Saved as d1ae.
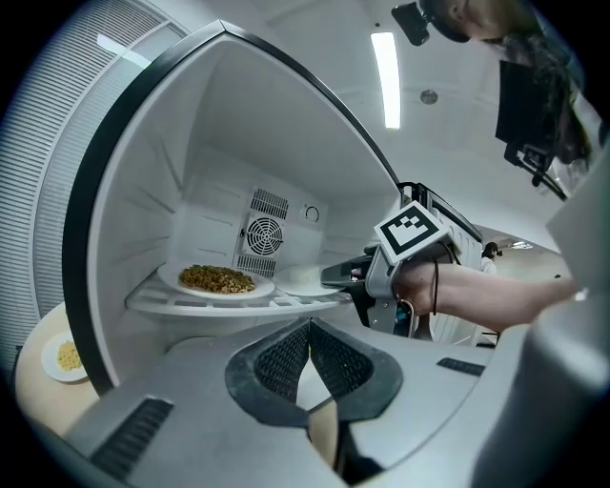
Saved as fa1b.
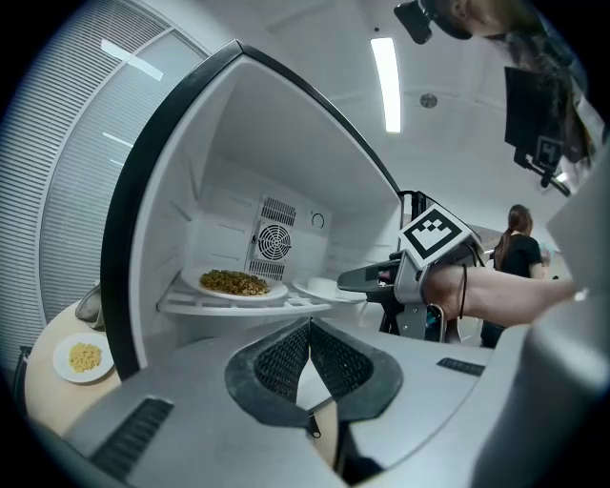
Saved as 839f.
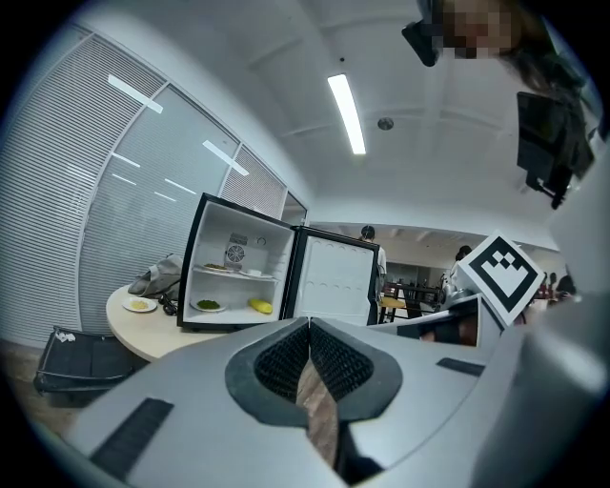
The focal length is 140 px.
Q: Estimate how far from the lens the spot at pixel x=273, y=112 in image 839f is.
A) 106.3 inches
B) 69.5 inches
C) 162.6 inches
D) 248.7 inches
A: B)
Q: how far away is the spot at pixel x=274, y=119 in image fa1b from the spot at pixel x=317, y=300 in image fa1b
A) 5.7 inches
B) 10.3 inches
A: B)
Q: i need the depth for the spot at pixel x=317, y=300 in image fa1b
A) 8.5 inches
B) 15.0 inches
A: A)
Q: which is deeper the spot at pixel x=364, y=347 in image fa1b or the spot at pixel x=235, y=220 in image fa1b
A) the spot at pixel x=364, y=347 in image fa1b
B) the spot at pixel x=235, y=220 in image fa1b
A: B)
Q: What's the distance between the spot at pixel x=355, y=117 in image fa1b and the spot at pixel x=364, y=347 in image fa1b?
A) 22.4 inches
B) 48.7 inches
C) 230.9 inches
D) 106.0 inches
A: D)
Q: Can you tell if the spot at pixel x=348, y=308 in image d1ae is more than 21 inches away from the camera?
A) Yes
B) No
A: B)
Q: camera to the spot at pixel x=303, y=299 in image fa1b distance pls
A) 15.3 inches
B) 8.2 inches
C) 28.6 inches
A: B)
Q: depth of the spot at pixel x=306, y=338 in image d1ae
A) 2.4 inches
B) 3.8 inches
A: B)
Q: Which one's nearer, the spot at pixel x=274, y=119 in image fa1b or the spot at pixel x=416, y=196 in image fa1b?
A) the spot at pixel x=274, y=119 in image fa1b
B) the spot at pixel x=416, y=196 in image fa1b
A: A)
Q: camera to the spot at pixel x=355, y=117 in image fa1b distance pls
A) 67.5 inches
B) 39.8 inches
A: A)
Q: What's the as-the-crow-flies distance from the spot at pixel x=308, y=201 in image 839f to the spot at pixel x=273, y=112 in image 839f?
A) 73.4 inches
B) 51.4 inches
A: A)
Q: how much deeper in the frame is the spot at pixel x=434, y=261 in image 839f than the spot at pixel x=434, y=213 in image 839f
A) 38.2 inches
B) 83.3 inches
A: A)
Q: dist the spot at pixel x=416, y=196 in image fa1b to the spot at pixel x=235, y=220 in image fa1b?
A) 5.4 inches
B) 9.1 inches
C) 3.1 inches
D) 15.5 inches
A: D)
